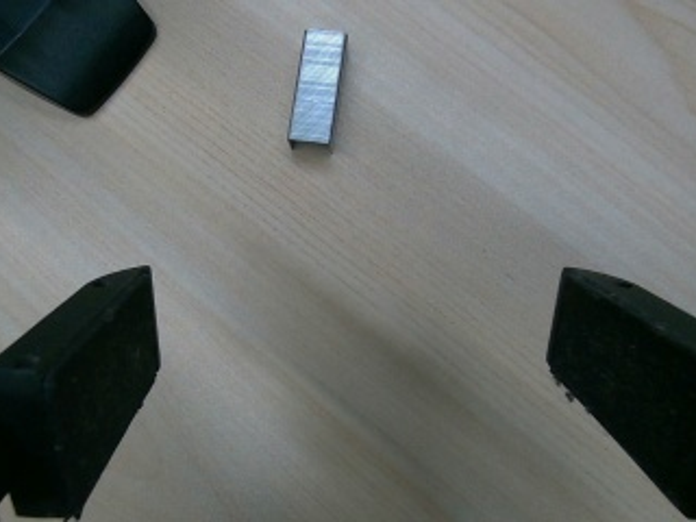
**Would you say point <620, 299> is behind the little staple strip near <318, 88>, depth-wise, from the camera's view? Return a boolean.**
False

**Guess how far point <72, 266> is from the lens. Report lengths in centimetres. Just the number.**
14.2

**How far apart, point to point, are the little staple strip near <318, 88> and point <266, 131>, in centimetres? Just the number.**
2.2

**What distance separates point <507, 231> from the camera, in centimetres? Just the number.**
14.1

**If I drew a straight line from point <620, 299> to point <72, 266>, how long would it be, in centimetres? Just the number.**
14.5

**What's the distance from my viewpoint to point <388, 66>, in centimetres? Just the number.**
14.7

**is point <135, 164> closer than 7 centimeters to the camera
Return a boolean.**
False

